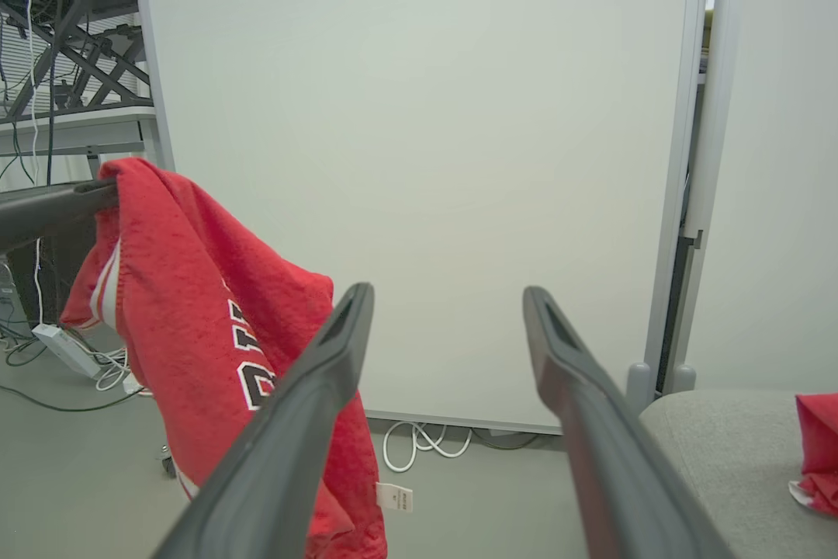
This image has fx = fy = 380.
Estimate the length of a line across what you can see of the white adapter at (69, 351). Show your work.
True span ≈ 22.5 cm
Edges: (39, 324), (96, 375)
Apparent span = √((96 − 39)² + (375 − 324)²) = 76 px
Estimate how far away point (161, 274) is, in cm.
17.4
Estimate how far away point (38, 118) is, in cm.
95.1
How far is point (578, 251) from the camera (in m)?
0.698
